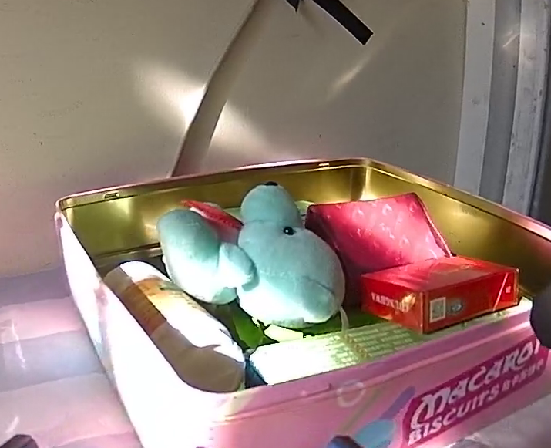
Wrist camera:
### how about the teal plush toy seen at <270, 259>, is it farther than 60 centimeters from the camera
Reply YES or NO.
NO

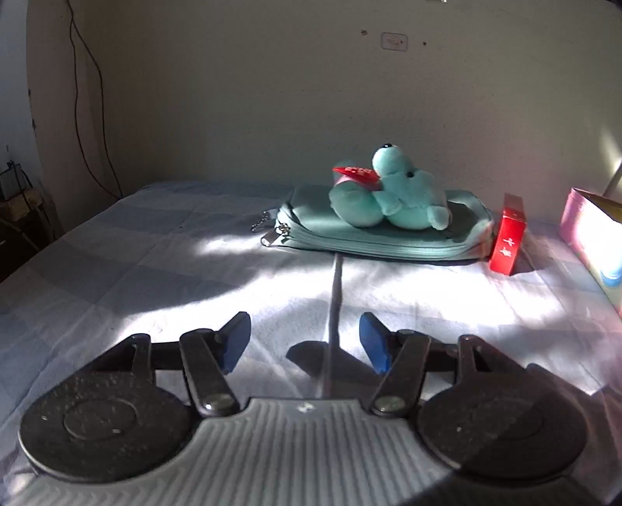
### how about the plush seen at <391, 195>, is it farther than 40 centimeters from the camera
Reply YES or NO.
NO

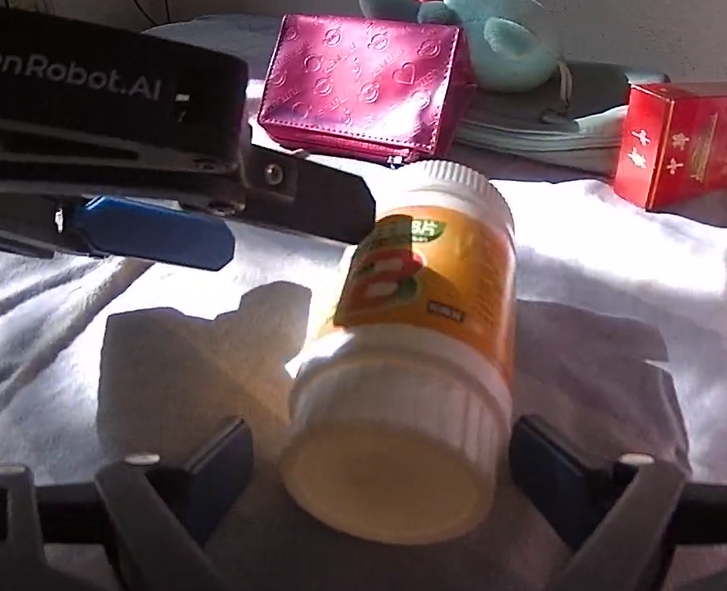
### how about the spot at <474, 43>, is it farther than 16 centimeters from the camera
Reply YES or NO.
YES

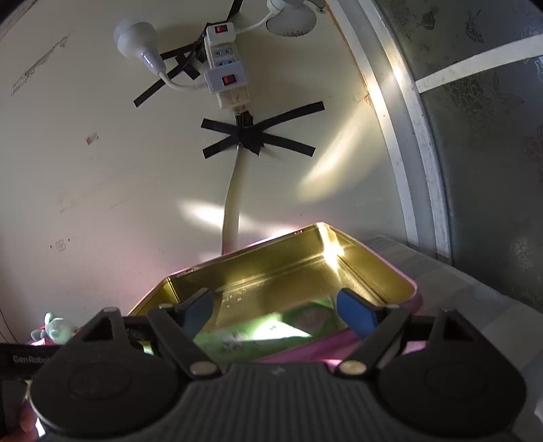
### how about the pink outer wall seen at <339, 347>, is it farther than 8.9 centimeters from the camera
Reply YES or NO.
YES

